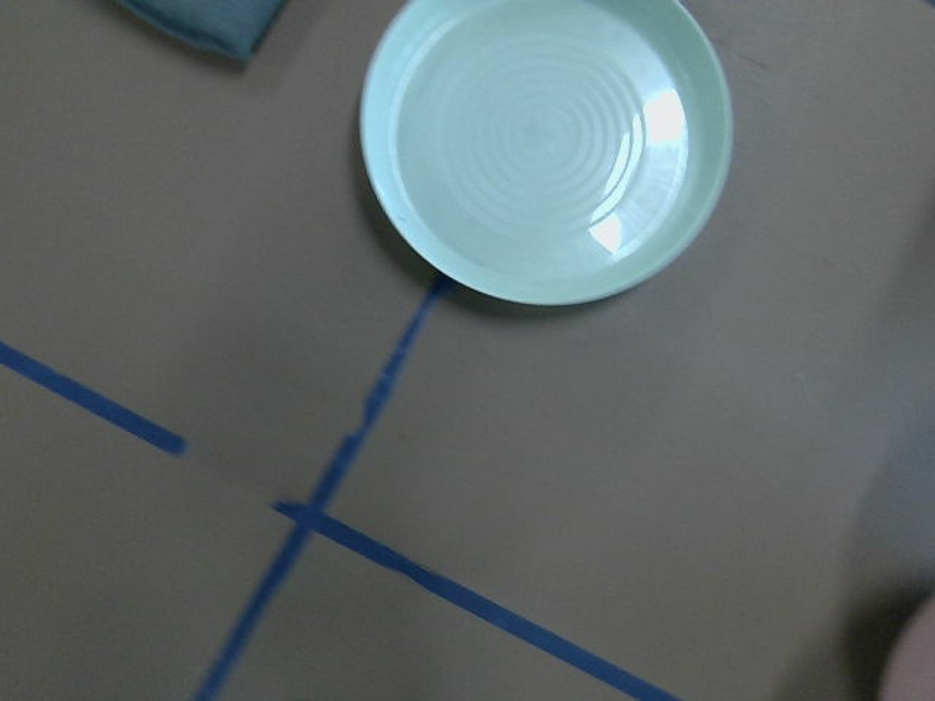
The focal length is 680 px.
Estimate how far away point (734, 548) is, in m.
0.347
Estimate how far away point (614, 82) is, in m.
0.355
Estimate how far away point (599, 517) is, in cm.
34.5
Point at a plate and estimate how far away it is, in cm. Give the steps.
Position in the image: (547, 138)
Edges: (363, 152), (729, 152)
Apparent size = 729 - 363 = 366 px
True size ≈ 18.7 cm
Distance from the camera = focal length · true size / apparent size = 680 · 18.7 / 366 = 34.7 cm
